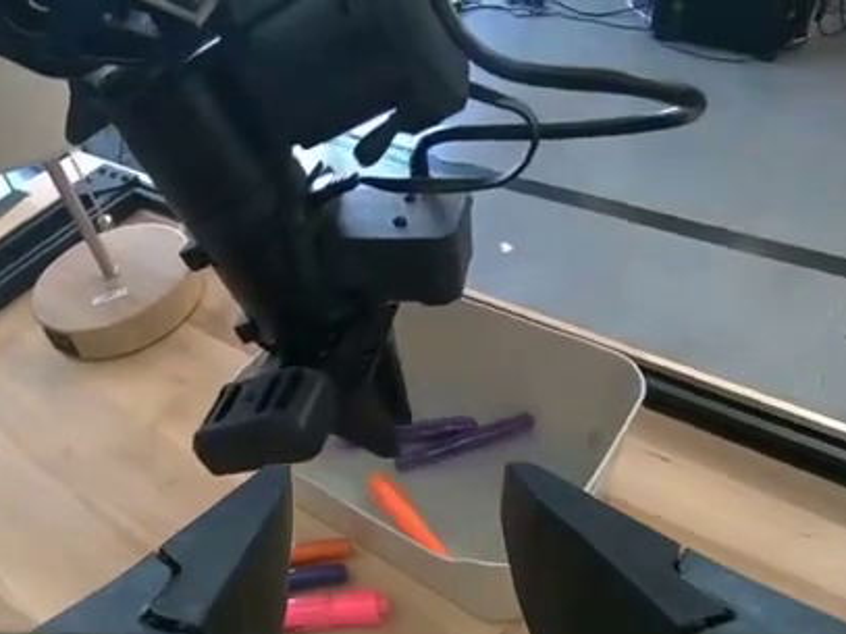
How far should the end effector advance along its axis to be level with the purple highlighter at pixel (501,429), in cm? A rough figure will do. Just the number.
28
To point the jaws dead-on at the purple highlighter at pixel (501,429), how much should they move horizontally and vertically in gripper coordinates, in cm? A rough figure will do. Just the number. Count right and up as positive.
9, -12
